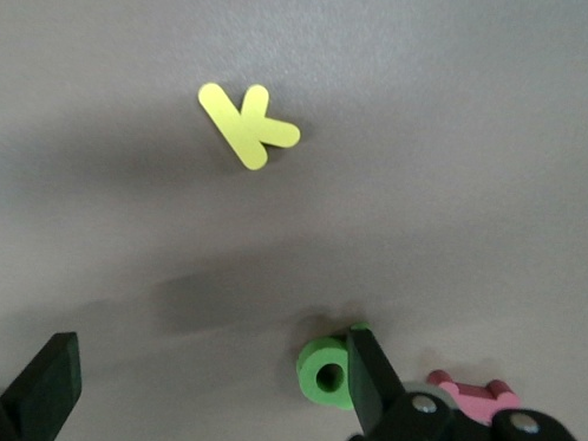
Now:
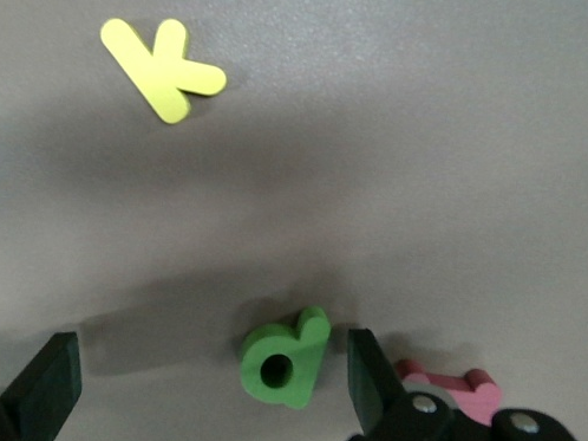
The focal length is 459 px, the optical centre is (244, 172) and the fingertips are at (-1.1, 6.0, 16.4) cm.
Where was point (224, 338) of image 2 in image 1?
[285, 348]
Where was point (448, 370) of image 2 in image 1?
[473, 380]
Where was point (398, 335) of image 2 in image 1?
[431, 349]
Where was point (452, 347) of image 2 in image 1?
[477, 360]
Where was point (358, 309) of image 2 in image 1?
[398, 326]
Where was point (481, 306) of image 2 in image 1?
[502, 327]
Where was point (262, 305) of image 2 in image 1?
[318, 321]
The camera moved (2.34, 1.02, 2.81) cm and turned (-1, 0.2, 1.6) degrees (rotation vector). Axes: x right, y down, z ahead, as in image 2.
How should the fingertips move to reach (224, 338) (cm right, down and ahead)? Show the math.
Match in image 1: (285, 348)
Lens distortion: small
Corrected for the turn = (285, 348) rotated by (1, -0.2, -1.6) degrees = (288, 338)
Disparity in x = 288 - 224 = 64 px
Pixels from centre = 288 - 244 = 44 px
Depth = (focal length × move right - pixels from centre × move ahead) / disparity = (459 × 2.34 - 44 × 2.81) / 64 = (1074.06 - 123.64) / 64 = 950.42 / 64 = 14.9 cm
Right of the camera = (x - centre x) × depth / focal length = (224 - 244) × 14.9 / 459 = -0.6 cm
Down from the camera = (y - centre y) × depth / focal length = (338 - 172) × 14.9 / 459 = 5.4 cm
From the fingertips = (right, down, depth) - fingertips = (-0.6, 5.4, 14.9) - (-1.1, 6.0, 16.4) = (0.5, -0.6, -1.5) cm
Is that point where the fingertips would close? yes
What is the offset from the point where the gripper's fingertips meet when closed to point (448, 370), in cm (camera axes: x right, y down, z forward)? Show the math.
Match in image 1: (473, 380)
Lens distortion: small
Corrected for the turn = (473, 380) rotated by (1, -0.2, -1.6) degrees = (475, 364)
Disparity in x = 475 - 448 = 27 px
Pixels from centre = 475 - 244 = 231 px
Depth = (focal length × move right - pixels from centre × move ahead) / disparity = (459 × 2.34 - 231 × 2.81) / 27 = (1074.06 - 649.11) / 27 = 424.95 / 27 = 15.7 cm
Right of the camera = (x - centre x) × depth / focal length = (448 - 244) × 15.7 / 459 = 7.0 cm
Down from the camera = (y - centre y) × depth / focal length = (370 - 172) × 15.7 / 459 = 6.8 cm
From the fingertips = (right, down, depth) - fingertips = (7.0, 6.8, 15.7) - (-1.1, 6.0, 16.4) = (8.1, 0.8, -0.7) cm
Is that point where the fingertips would close? no
